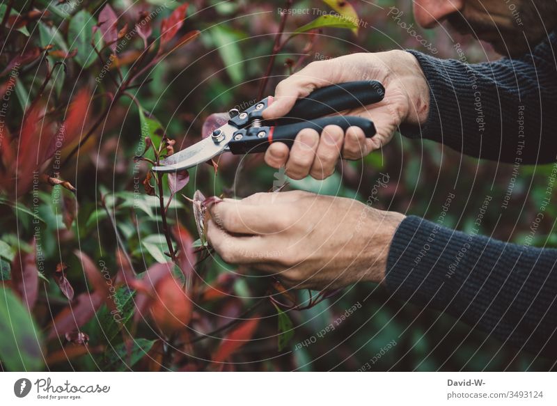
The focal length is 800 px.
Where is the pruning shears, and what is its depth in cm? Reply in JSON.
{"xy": [282, 128], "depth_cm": 64.2}
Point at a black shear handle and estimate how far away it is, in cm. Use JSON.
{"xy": [291, 132], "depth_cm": 63.9}
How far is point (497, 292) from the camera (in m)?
0.70
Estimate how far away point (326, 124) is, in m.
0.64
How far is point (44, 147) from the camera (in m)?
0.62
